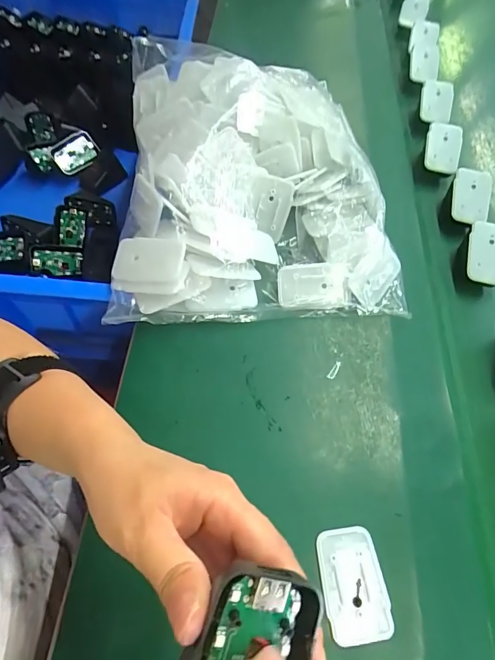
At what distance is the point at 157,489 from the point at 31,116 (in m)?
0.594

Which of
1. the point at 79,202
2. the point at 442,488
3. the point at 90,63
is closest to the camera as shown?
the point at 442,488

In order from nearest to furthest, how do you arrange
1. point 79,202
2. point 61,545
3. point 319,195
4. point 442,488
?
point 442,488 < point 61,545 < point 319,195 < point 79,202

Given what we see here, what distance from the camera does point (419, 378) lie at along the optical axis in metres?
0.359

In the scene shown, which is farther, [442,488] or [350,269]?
[350,269]

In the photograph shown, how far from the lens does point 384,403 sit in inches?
13.82

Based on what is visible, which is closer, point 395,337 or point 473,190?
point 395,337

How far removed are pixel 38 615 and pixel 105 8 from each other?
738 millimetres

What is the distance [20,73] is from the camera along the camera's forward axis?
61.5 cm

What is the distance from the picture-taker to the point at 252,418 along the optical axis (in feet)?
1.118

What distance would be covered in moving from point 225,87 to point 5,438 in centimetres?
37.6

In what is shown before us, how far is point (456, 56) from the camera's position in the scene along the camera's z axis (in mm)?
628

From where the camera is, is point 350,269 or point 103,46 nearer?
point 350,269

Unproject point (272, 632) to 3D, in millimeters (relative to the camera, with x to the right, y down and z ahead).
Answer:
(9, 114, 148)

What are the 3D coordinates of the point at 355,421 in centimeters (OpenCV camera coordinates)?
(9.4, 8.0, 34.4)

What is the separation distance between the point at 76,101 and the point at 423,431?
63.9cm

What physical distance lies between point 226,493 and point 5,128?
2.068 feet

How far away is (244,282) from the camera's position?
14.65 inches

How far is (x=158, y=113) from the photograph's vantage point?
1.343ft

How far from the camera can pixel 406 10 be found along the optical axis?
58.4 cm

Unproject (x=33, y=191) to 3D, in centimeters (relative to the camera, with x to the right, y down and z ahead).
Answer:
(-30.6, -19.9, 56.5)

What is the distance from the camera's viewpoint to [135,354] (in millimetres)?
368
